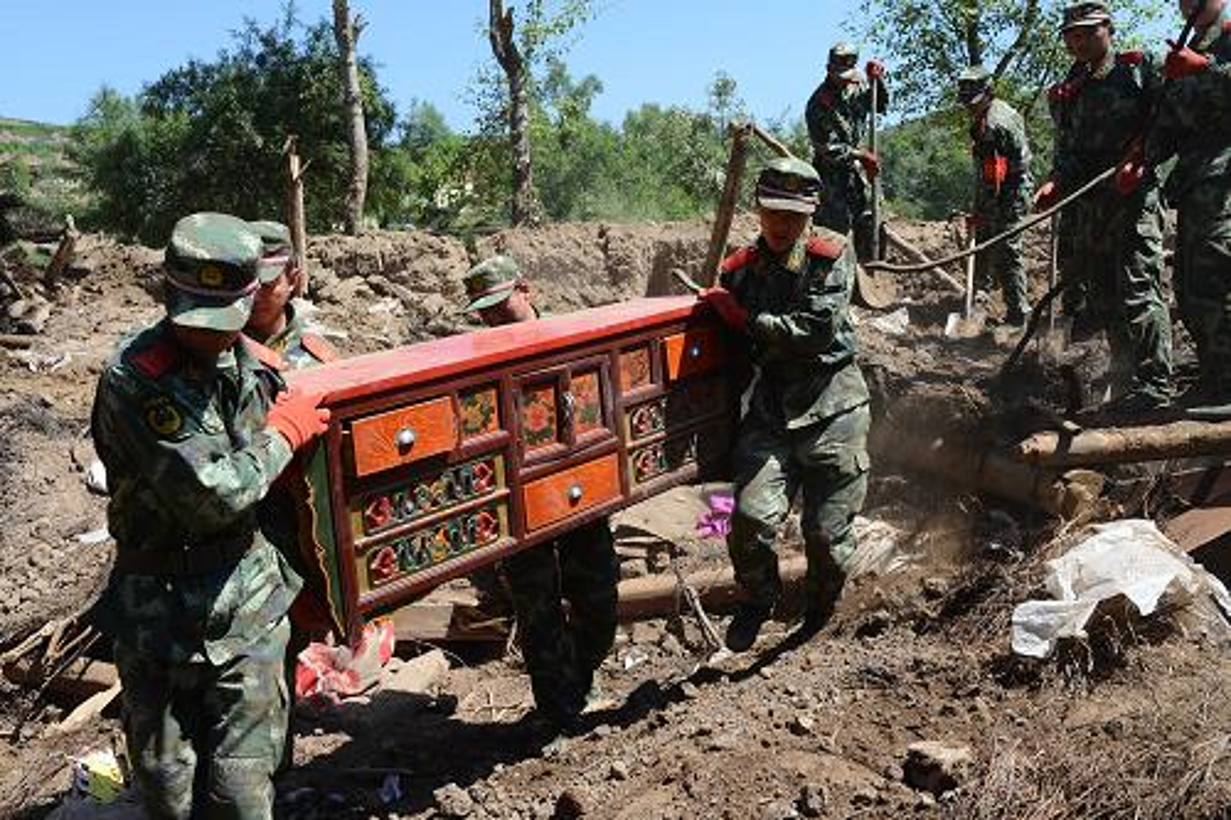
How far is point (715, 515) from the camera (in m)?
6.648
